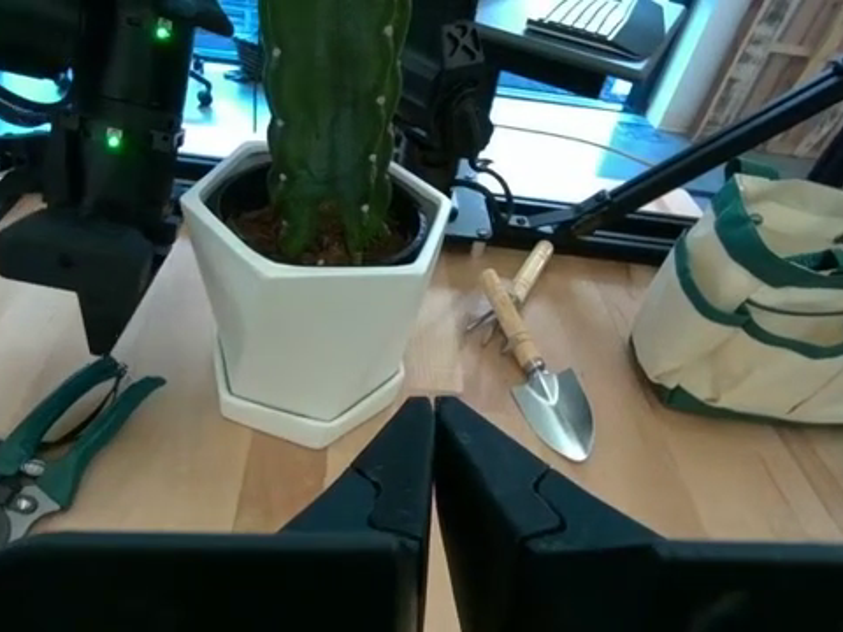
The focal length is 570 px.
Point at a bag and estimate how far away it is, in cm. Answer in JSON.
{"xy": [792, 299], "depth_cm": 33.2}
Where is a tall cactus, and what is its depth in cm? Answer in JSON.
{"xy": [332, 132], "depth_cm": 26.0}
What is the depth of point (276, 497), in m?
0.323
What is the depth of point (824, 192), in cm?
38.4
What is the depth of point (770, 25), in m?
2.734
